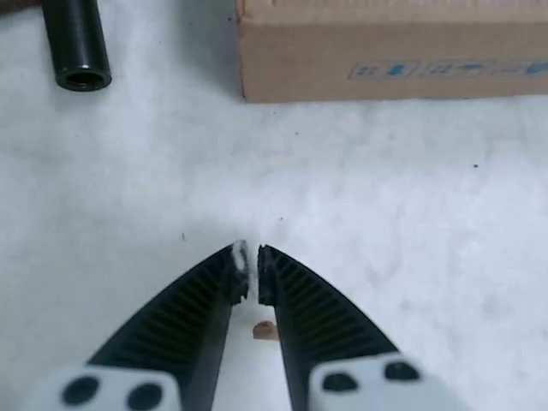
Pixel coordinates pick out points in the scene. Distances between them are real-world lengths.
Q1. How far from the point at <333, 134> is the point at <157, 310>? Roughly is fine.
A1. I get 9 cm.

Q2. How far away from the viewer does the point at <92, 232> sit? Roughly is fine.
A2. Looks like 14 cm.

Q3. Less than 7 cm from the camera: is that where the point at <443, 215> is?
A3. No.

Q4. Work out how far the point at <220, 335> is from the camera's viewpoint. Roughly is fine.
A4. 11 cm, roughly.

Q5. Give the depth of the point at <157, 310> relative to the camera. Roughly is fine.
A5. Looks like 10 cm.

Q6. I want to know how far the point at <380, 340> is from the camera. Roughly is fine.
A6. That's 9 cm.

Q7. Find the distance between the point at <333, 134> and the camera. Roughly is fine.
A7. Somewhere near 15 cm.

